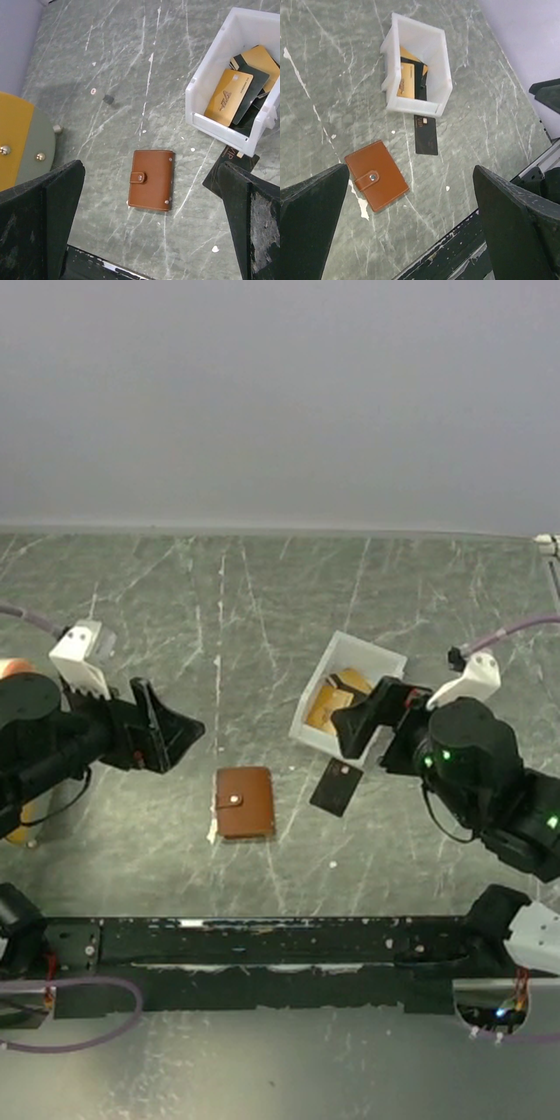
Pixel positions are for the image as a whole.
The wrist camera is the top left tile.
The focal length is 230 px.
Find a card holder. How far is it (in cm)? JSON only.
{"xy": [152, 181], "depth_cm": 40.5}
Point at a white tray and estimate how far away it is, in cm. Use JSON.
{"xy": [219, 126], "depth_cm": 33.8}
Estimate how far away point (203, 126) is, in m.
0.358
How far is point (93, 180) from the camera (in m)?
0.498
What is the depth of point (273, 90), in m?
0.279
